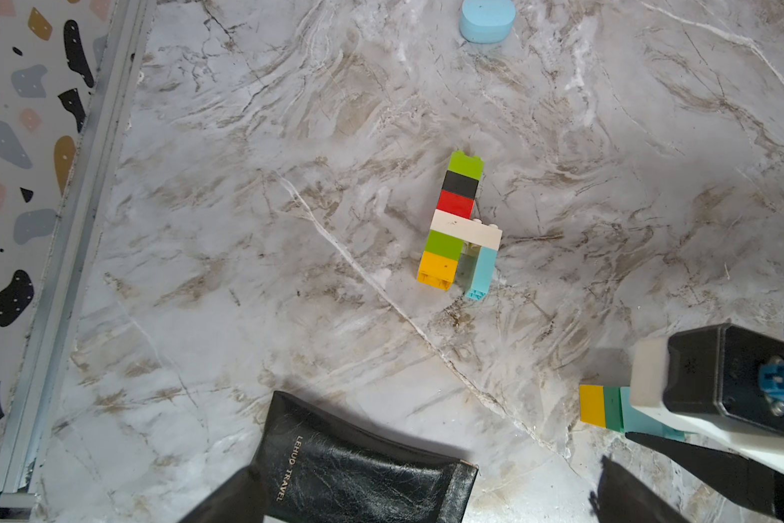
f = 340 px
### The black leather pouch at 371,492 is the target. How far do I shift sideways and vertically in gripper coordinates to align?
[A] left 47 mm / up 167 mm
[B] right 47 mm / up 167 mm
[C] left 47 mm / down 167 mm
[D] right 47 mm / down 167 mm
C

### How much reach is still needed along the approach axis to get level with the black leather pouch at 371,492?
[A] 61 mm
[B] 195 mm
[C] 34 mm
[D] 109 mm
D

